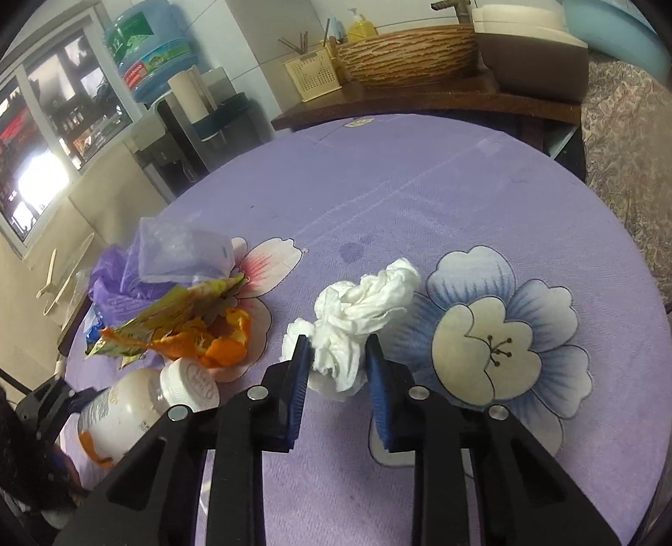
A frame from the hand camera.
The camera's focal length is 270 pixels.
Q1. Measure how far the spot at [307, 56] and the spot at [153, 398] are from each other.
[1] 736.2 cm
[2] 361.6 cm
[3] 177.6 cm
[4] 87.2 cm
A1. [4] 87.2 cm

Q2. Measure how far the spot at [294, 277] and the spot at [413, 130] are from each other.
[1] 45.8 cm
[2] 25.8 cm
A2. [2] 25.8 cm

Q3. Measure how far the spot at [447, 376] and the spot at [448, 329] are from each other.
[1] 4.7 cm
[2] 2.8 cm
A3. [2] 2.8 cm

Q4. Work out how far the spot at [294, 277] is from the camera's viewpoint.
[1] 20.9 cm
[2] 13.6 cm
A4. [1] 20.9 cm

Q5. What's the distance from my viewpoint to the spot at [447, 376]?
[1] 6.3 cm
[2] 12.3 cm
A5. [2] 12.3 cm

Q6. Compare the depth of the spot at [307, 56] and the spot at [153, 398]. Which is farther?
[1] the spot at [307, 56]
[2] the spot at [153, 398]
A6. [1] the spot at [307, 56]

